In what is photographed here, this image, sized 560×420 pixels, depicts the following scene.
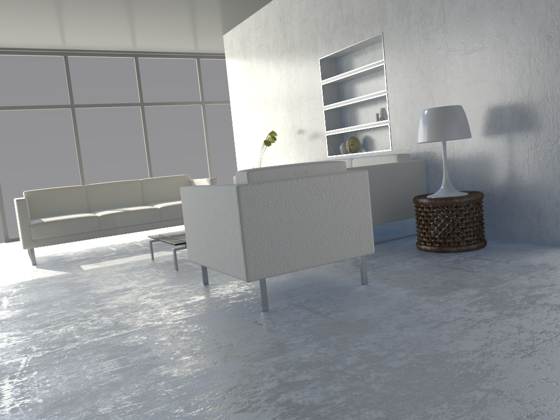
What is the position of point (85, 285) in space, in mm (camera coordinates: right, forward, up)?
(-1294, 3218, -499)

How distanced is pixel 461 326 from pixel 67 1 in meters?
4.87

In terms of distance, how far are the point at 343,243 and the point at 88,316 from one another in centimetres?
134

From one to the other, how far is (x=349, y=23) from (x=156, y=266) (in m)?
2.73

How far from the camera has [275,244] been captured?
7.32ft

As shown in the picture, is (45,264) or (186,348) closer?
(186,348)

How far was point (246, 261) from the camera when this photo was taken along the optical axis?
216 centimetres

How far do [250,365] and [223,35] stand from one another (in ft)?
19.2

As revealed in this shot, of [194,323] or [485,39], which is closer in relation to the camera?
[194,323]

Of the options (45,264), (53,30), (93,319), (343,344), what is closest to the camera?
(343,344)

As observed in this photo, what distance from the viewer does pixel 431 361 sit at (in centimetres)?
153

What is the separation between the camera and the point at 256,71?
6.01 meters

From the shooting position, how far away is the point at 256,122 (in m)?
6.17

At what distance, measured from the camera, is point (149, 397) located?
1485 millimetres

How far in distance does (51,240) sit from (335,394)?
3.67 meters

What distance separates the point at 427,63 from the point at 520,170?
43.5 inches

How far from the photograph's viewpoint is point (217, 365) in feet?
5.50

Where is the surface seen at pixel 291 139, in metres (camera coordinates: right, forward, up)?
(0.13, 5.51, 0.80)

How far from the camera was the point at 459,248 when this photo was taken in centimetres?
306

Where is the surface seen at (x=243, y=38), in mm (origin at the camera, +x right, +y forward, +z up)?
(-471, 6190, 2188)

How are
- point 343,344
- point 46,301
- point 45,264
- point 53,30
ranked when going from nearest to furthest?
point 343,344 → point 46,301 → point 45,264 → point 53,30

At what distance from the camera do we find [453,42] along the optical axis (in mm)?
3452

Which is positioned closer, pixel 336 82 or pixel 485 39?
pixel 485 39
